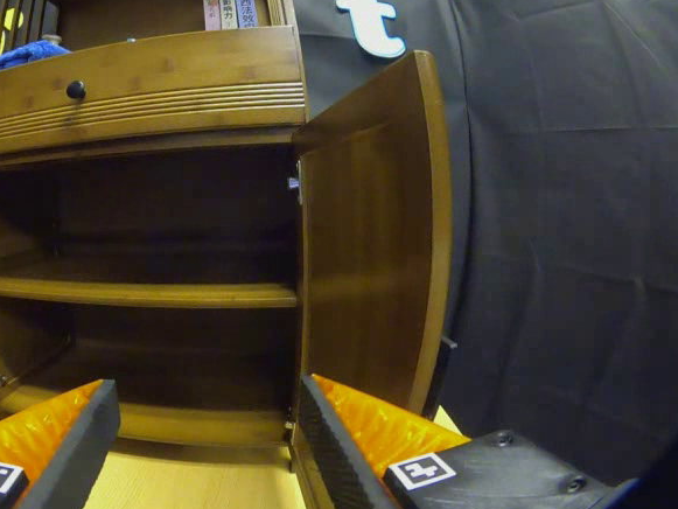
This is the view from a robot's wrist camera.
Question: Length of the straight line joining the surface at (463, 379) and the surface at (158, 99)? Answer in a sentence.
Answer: The distance of the surface at (463, 379) from the surface at (158, 99) is about 125.6 cm.

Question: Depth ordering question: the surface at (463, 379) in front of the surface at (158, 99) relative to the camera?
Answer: no

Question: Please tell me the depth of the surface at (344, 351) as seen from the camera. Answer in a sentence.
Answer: The surface at (344, 351) is at a depth of 31.0 cm.

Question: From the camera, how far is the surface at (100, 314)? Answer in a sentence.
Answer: The distance between the lens and the surface at (100, 314) is 74.8 cm.

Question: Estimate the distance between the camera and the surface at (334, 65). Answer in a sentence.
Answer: From the viewpoint of this photo, the surface at (334, 65) is 95.3 cm away.

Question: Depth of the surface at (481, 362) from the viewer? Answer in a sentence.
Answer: From where the picture was taken, the surface at (481, 362) is about 112.5 cm away.

